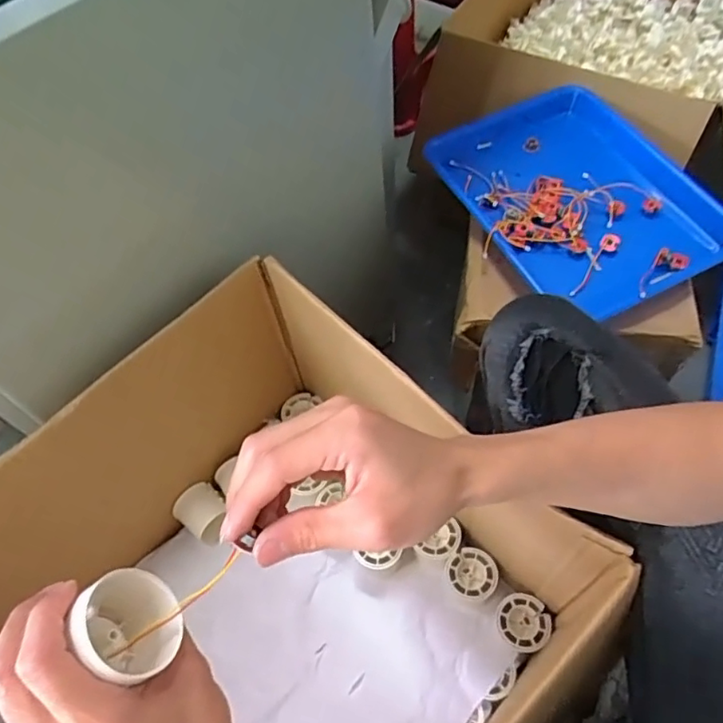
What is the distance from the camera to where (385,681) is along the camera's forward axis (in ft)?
1.932

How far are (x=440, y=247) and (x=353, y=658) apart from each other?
863 mm

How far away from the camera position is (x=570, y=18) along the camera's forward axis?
1121 mm

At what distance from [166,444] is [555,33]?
40.00 inches

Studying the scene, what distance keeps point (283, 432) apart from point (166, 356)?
11.57 inches

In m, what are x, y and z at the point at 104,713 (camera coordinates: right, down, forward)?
(-0.109, 0.150, 0.240)

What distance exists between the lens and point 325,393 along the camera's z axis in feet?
2.359

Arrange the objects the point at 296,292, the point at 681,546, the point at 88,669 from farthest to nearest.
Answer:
the point at 296,292 > the point at 681,546 > the point at 88,669

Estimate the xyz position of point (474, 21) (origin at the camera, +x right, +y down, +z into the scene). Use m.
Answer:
(0.227, -0.680, 1.193)

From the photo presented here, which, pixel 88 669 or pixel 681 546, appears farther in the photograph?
pixel 681 546

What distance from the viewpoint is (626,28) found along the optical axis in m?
1.154

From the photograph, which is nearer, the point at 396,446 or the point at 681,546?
the point at 396,446

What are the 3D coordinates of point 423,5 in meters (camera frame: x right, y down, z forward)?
(0.147, -0.840, 1.410)

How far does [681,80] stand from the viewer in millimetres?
1058

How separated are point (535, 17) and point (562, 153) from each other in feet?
1.601

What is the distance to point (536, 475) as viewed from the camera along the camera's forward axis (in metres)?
0.321

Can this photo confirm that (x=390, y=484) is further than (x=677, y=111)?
No

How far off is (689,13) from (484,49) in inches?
23.56

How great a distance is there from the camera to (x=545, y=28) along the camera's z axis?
1.094m

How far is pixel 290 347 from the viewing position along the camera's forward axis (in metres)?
0.681

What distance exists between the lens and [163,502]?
673mm

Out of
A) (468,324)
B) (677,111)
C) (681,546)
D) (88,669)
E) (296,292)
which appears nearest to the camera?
(88,669)

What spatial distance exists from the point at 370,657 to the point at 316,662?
2.32 inches
